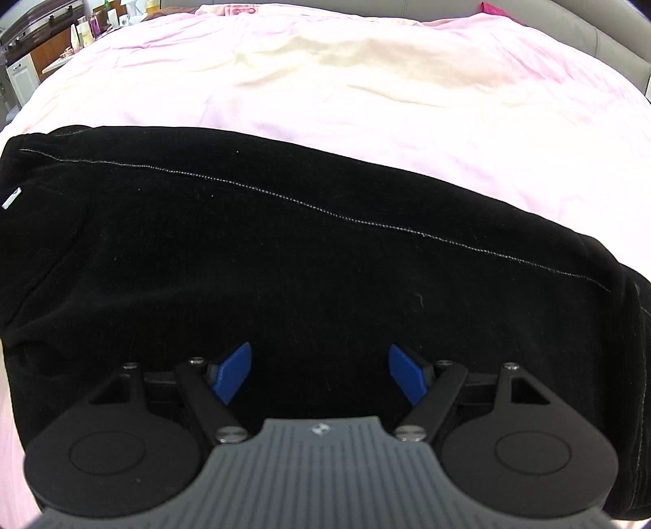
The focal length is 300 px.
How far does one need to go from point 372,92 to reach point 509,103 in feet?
0.754

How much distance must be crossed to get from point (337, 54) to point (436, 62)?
0.147 metres

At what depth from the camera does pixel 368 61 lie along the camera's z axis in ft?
1.154

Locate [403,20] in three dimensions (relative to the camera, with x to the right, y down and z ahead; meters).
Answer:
(0.195, -0.636, 0.537)

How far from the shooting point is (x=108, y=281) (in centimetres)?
20.3

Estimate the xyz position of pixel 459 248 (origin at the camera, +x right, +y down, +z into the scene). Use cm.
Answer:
(11.0, -2.2, 23.0)

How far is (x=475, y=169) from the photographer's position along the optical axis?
29.3cm

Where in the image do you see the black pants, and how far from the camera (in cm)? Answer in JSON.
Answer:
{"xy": [309, 252], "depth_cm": 22.4}

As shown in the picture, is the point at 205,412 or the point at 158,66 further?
the point at 158,66

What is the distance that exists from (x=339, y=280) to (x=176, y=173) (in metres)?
0.182

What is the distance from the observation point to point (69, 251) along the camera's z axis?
0.212m

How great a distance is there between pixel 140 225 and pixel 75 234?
84 millimetres

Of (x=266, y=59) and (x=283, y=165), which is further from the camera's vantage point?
(x=266, y=59)

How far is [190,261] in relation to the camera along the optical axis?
21.5 cm

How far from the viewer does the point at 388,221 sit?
9.42 inches

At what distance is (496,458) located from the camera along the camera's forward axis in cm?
4.6

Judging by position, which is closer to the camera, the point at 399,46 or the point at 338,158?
the point at 338,158

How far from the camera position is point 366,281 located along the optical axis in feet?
0.706
